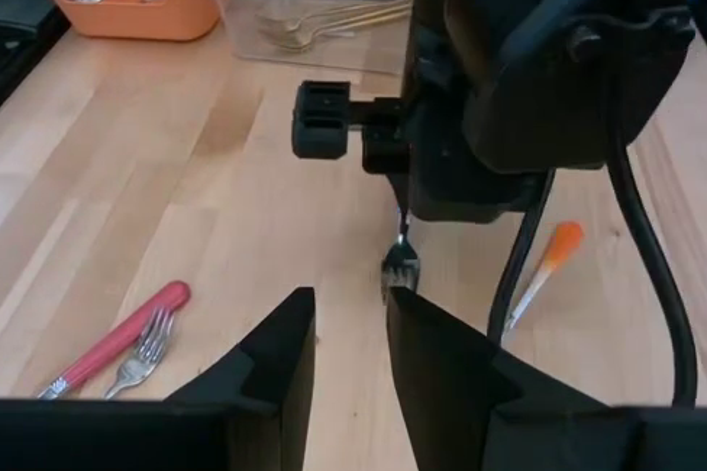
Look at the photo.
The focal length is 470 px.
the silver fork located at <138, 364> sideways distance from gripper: 12.1 centimetres to the left.
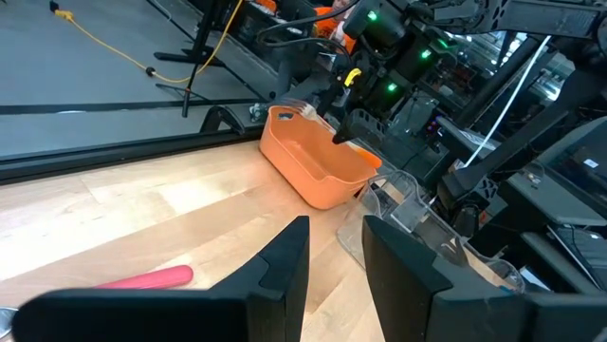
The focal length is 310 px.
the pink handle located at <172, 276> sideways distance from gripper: 14.2 centimetres to the left.
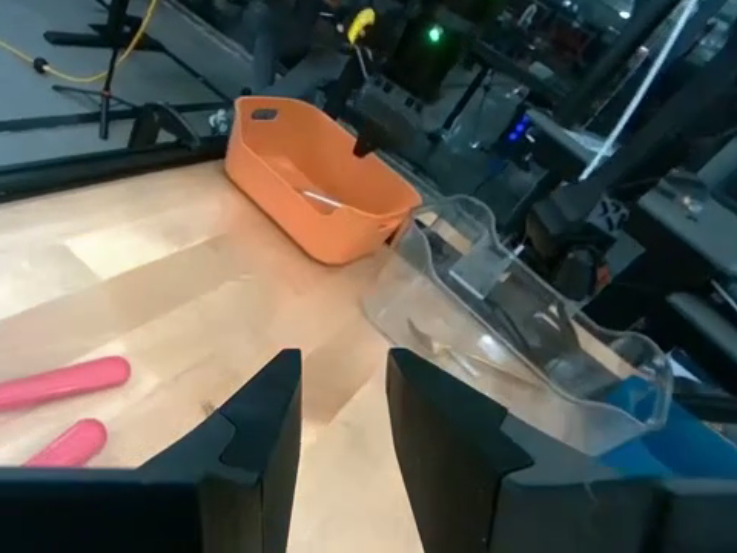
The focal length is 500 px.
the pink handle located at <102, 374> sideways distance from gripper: 12.9 centimetres to the left.
